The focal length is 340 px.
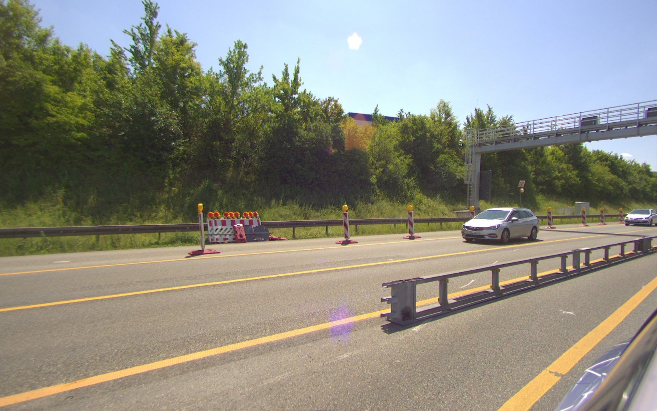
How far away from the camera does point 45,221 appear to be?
13.4 meters

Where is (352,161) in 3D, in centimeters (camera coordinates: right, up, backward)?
(225, 310, -2716)

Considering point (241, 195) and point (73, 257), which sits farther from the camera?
point (241, 195)

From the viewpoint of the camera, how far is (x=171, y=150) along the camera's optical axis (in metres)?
19.7

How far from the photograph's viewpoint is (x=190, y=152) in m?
20.9

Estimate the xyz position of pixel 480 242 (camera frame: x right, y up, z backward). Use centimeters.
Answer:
(652, -163, -1418)

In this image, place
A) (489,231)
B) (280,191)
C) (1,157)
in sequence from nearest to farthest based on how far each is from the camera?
(489,231), (1,157), (280,191)

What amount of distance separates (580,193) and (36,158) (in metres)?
63.0

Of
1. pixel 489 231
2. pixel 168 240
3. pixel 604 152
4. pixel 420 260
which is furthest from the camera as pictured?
pixel 604 152

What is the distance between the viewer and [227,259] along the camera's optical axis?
30.7 feet

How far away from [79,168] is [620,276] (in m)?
21.6

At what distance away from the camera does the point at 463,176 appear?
31969 mm

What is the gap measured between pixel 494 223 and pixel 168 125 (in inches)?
654

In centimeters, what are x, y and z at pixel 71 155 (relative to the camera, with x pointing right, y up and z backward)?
(-1260, 219, -1691)

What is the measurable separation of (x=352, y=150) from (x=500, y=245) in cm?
1611

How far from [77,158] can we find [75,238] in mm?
7360

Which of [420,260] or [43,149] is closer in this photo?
[420,260]

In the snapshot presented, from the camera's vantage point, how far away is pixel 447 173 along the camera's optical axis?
31.9 m

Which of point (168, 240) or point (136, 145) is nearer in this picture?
point (168, 240)

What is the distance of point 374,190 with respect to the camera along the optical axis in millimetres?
27209

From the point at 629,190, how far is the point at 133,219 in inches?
3210

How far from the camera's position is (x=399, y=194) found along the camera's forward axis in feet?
92.1

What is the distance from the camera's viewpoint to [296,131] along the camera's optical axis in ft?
78.4
